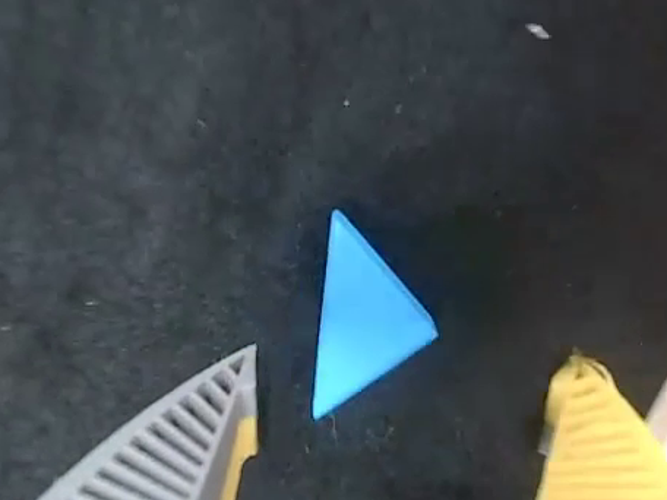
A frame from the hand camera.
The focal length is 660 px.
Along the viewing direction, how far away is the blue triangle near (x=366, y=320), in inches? 5in
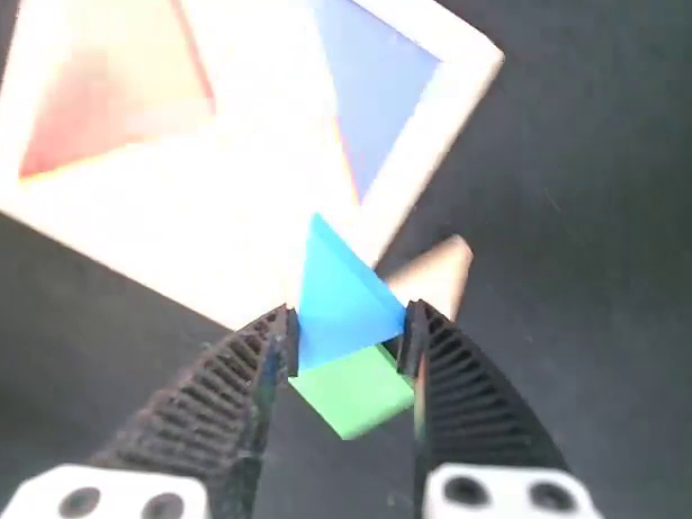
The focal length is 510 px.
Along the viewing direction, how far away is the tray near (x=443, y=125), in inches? 6in
